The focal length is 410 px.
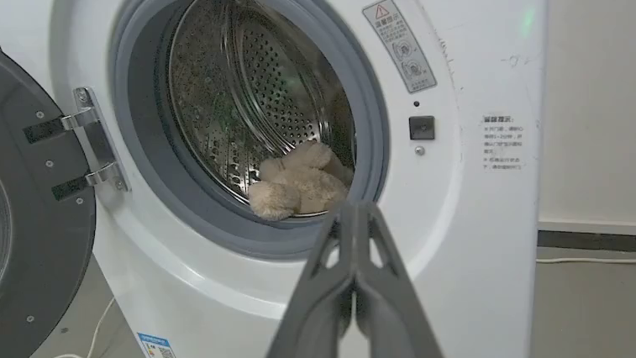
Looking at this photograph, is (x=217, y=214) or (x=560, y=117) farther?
(x=560, y=117)

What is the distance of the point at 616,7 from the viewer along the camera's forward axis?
670 mm

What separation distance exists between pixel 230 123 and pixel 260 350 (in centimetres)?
35.1

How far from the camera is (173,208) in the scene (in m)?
0.553

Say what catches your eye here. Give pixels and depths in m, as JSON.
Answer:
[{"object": "door", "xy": [37, 294], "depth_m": 0.509}, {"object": "toy", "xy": [296, 186], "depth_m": 0.609}]

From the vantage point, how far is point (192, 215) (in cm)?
54.7

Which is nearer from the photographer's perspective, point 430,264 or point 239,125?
point 430,264

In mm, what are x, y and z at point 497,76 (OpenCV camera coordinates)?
(135, -78, 304)

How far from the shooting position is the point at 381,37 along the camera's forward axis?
34.7cm

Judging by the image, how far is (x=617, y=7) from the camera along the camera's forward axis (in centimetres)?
67.0

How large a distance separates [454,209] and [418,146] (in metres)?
0.066

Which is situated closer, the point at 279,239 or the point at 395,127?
the point at 395,127

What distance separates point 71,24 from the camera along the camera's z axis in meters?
0.482

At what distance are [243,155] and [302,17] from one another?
0.375m

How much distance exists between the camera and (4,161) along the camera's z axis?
0.464m

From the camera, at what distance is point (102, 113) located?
52.6 cm

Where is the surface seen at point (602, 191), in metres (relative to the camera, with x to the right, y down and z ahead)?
(0.583, 0.024, 0.802)

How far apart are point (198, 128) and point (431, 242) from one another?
393 millimetres
